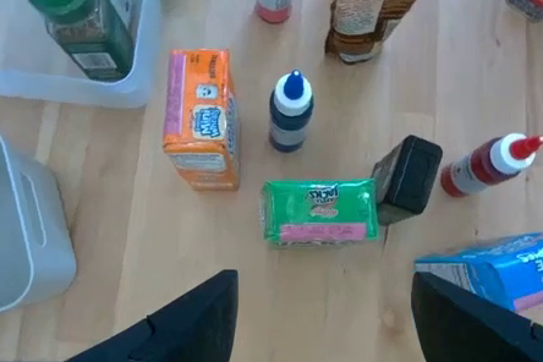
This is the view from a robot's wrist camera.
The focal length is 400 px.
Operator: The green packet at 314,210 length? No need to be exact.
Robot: 7 centimetres
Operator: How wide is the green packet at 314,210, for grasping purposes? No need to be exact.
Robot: 4 centimetres
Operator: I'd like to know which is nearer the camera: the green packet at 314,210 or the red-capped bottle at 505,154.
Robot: The green packet
